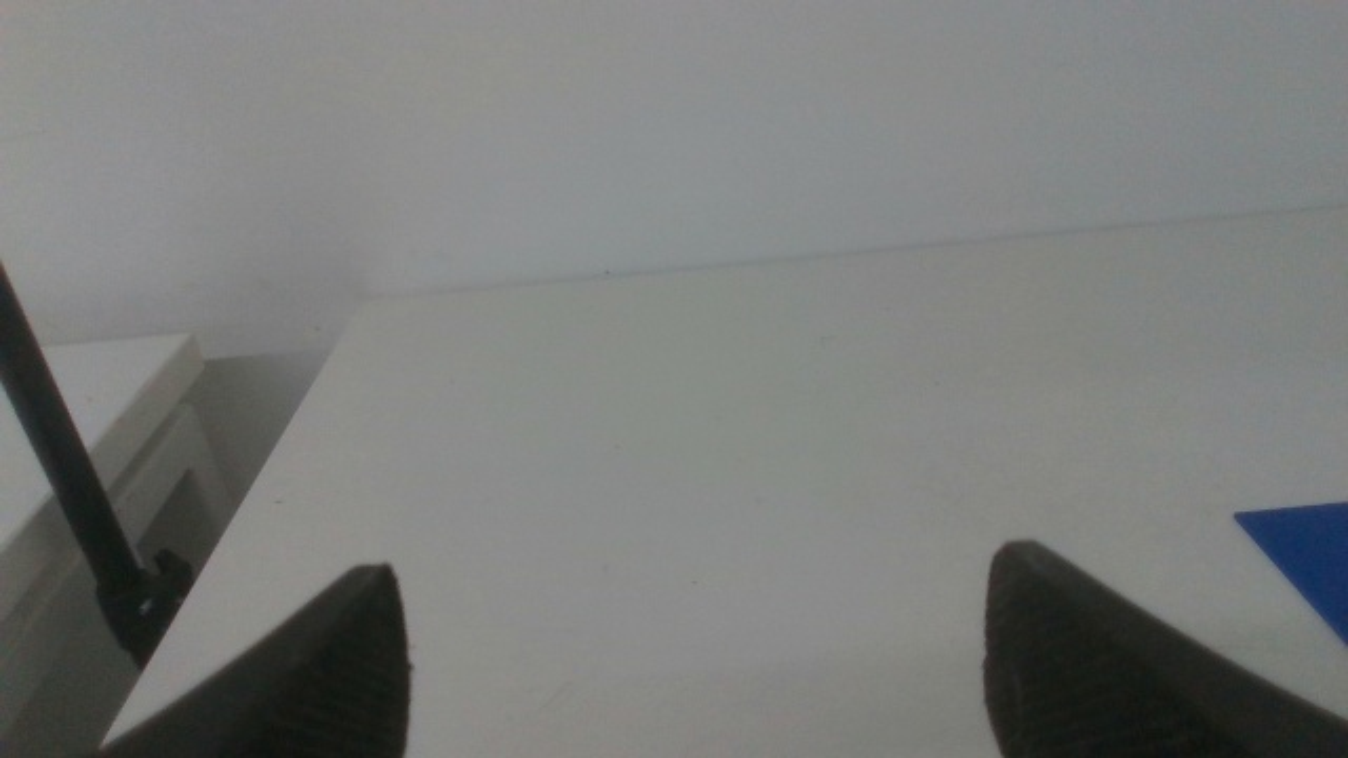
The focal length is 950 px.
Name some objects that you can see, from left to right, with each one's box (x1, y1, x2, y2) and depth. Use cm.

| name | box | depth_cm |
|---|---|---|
| black metal pole | [0, 263, 141, 594] | 41.6 |
| white cabinet | [0, 335, 234, 756] | 58.5 |
| blue mat | [1234, 503, 1348, 644] | 35.4 |

